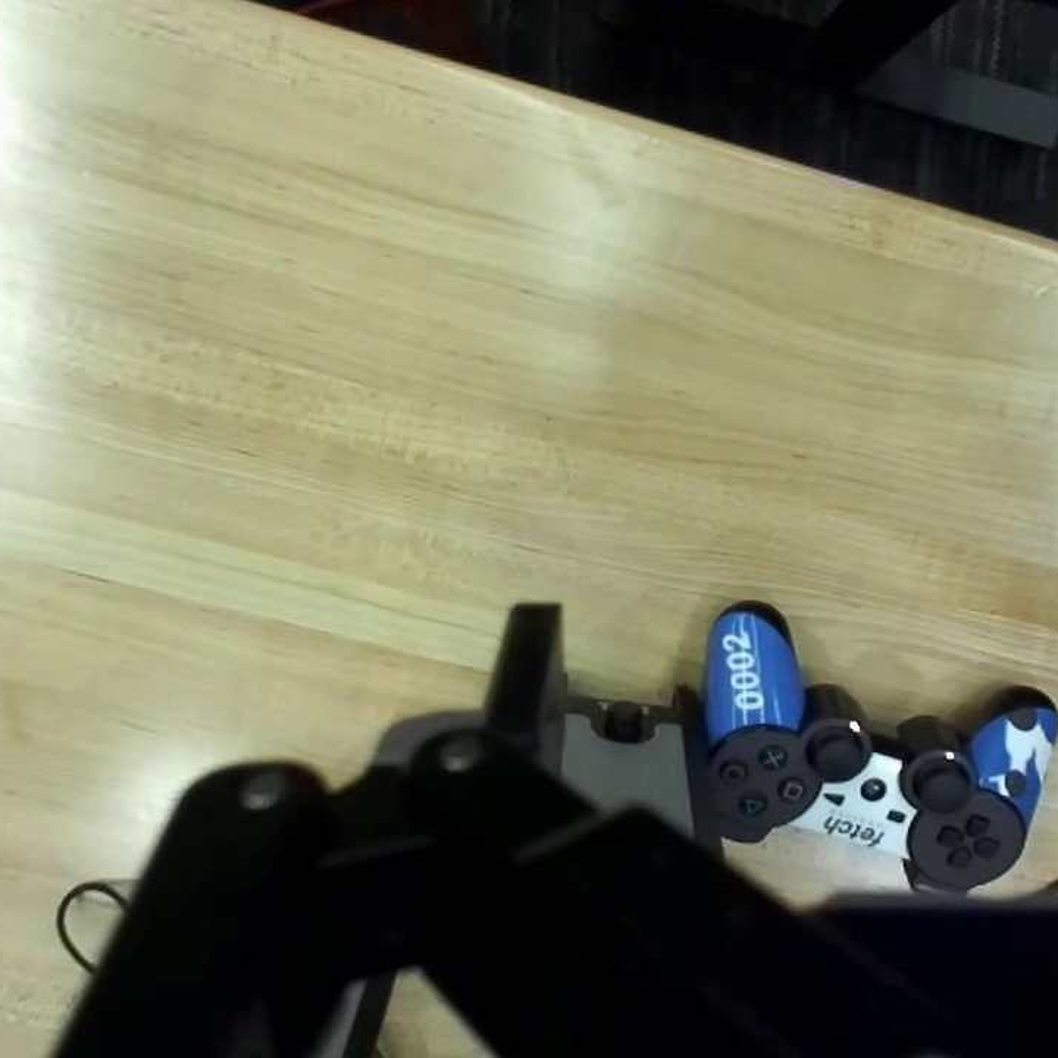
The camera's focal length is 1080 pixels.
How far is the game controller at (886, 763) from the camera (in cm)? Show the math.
Physical size ~ 14.2 cm
Opposite edges: (702, 707), (1034, 808)
Size in the image = sqrt((1034 - 702)**2 + (808 - 707)**2) = 347 px
Distance from the camera = focal length * physical size / size in the image = 1080 * 14.2 / 347 = 44.2 cm
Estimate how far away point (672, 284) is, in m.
0.437
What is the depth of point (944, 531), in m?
0.462
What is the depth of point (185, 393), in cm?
43.8
